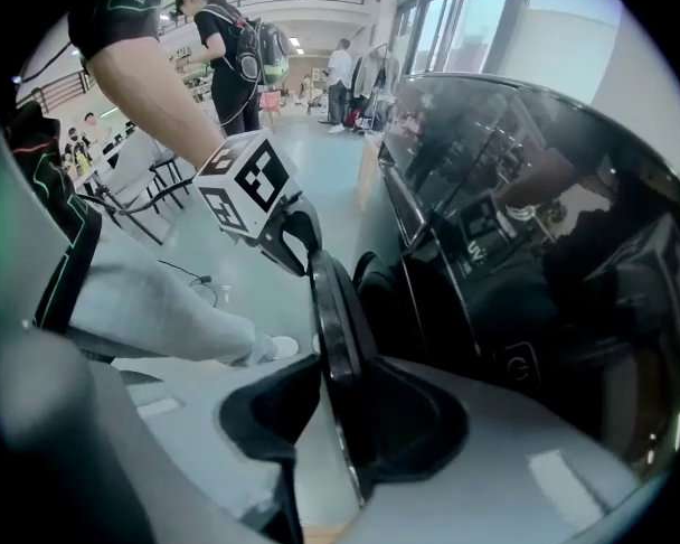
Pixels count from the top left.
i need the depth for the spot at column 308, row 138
Around 210.2 cm.
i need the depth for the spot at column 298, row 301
Around 85.6 cm.
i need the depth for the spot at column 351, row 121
Around 236.2 cm.
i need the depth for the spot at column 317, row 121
Around 274.4 cm.
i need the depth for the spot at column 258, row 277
Around 90.9 cm.
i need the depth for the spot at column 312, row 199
Around 130.7 cm.
